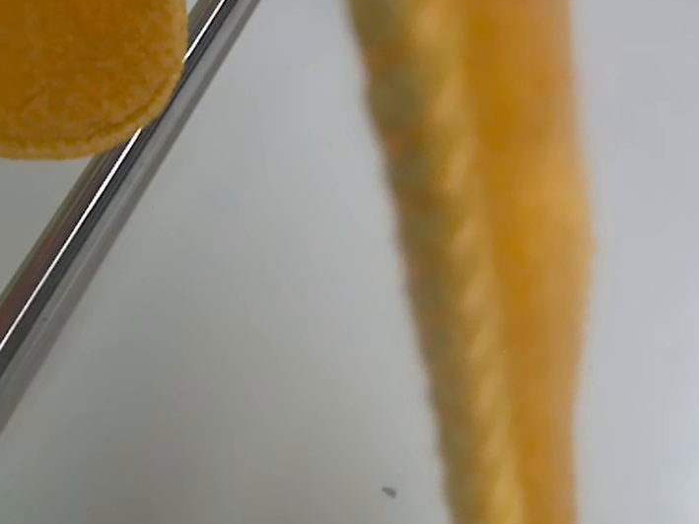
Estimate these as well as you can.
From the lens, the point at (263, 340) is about 254 mm away.
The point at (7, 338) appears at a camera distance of 261 mm.
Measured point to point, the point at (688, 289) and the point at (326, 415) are 140 mm apart.
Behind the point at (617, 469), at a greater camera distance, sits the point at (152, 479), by 32 mm.
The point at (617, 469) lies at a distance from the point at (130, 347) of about 175 mm.
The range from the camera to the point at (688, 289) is 230 mm.
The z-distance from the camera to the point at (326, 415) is 236 mm.
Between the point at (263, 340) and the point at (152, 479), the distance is 53 mm.
